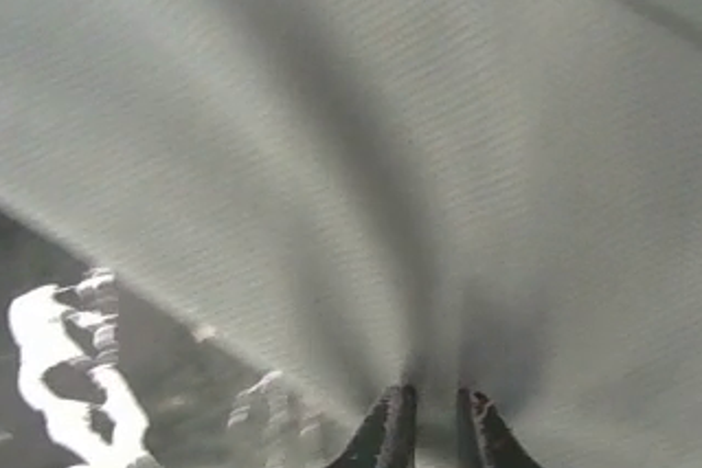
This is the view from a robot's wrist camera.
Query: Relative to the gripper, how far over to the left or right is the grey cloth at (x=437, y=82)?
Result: 0.1 centimeters right
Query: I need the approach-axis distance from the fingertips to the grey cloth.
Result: 2.9 centimeters
